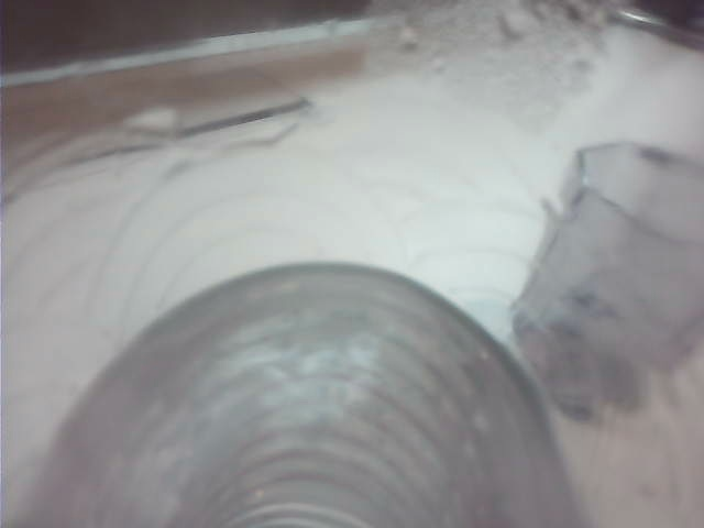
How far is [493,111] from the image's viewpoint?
1.653ft

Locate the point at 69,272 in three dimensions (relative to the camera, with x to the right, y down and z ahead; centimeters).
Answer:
(-14.5, 0.3, 25.0)

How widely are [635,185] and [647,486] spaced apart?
0.126m

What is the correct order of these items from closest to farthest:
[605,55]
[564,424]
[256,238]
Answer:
[564,424] < [256,238] < [605,55]

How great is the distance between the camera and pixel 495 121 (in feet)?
1.588

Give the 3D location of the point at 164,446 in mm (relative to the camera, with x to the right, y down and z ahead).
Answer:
(-80, 74, 204)

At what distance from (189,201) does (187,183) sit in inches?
0.85

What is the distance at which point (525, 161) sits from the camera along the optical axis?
0.424 m

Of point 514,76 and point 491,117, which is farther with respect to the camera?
point 514,76

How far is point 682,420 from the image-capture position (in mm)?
232

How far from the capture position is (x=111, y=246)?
26.8 cm

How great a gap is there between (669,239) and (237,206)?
23.6 centimetres

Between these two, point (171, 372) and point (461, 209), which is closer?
point (171, 372)

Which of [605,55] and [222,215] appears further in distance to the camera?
[605,55]

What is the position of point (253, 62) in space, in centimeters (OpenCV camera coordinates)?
(-11.0, -20.8, 51.2)

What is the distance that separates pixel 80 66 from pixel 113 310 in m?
0.294

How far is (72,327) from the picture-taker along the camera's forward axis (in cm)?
22.4

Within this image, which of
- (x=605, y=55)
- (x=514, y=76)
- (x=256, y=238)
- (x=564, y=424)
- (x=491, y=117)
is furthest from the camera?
(x=605, y=55)

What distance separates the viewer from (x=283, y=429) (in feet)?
0.704

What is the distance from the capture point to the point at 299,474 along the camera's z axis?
7.99 inches

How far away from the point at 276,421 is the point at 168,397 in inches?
1.94

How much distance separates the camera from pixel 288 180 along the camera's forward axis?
0.346 m

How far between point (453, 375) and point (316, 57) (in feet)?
1.403
